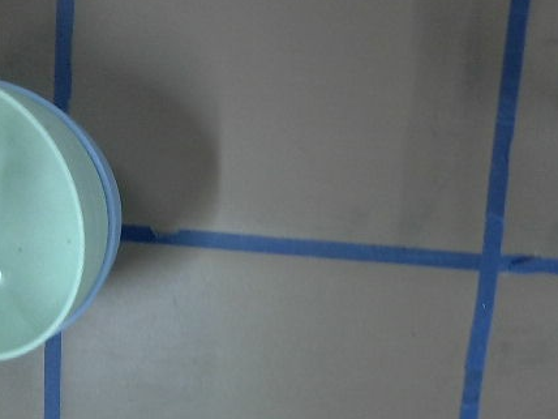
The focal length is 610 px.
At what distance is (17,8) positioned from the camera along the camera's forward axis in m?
0.346

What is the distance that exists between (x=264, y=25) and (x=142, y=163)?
0.102m

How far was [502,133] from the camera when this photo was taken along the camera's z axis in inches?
12.78

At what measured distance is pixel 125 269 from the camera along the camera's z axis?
0.355 m

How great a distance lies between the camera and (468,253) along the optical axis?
33.3 centimetres

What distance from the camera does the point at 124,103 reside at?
34.5 cm

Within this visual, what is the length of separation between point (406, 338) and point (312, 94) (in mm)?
146

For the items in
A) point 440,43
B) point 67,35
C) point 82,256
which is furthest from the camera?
point 67,35

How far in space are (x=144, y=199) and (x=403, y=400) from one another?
18.9 centimetres

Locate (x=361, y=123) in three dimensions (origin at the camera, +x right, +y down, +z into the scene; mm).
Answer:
(45, -47, 332)

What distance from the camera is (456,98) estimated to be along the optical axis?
32.5 cm

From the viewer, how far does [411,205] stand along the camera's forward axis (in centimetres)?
33.3

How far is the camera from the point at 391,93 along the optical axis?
328 mm

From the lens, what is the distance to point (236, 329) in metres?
0.351

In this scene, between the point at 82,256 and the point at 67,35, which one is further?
the point at 67,35

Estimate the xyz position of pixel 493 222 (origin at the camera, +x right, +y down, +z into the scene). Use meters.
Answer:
(0.117, 0.007, 0.330)

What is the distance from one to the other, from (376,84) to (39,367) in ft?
0.852

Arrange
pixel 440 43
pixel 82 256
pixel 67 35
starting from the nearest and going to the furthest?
1. pixel 82 256
2. pixel 440 43
3. pixel 67 35

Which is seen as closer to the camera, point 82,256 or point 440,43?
point 82,256

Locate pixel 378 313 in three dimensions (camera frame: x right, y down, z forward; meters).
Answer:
(0.057, 0.059, 0.341)

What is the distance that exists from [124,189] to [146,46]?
0.266 feet

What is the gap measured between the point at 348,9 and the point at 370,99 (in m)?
0.049

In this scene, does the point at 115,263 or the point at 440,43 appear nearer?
the point at 440,43
